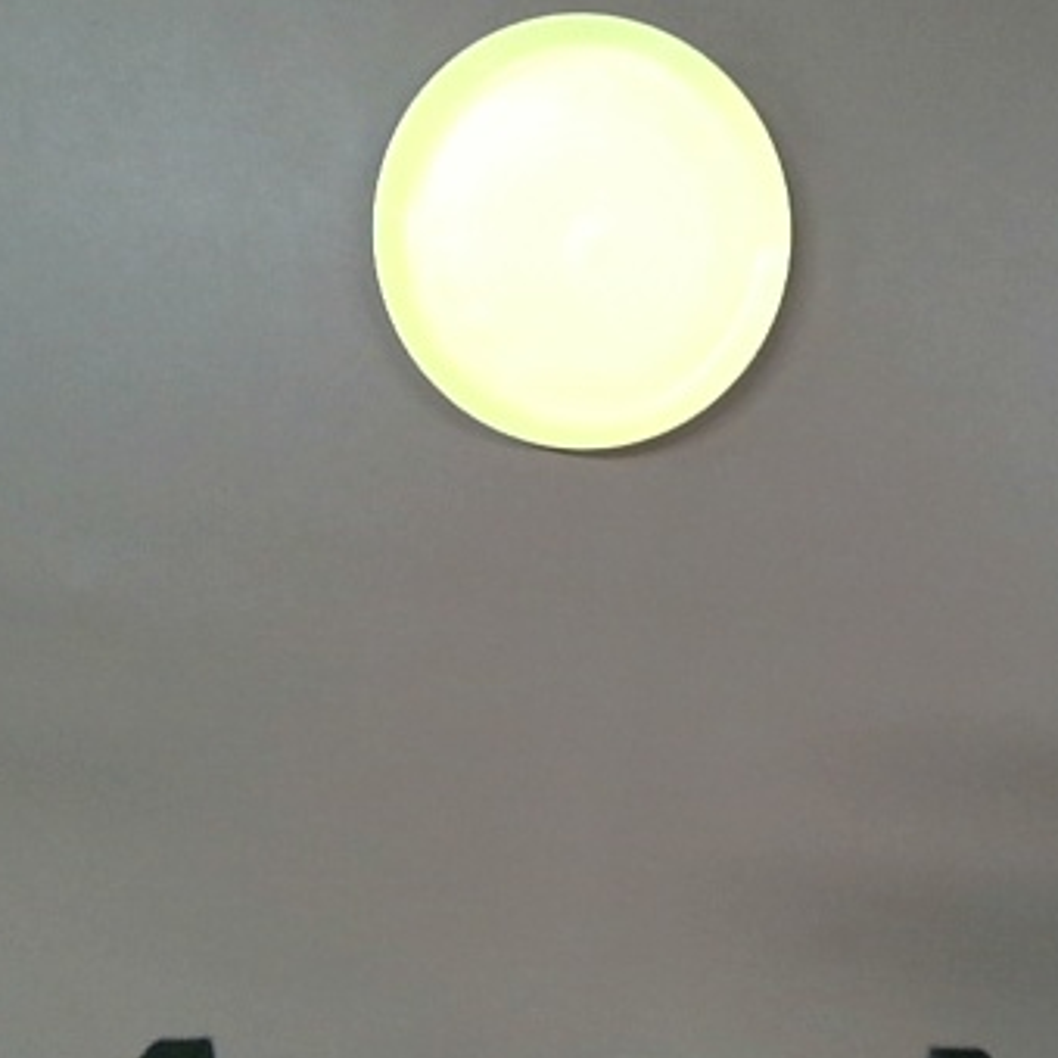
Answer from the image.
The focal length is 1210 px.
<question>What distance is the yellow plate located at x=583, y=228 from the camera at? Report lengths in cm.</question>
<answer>roughly 54.3 cm</answer>
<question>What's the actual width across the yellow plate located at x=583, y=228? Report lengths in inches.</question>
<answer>roughly 7.2 in</answer>
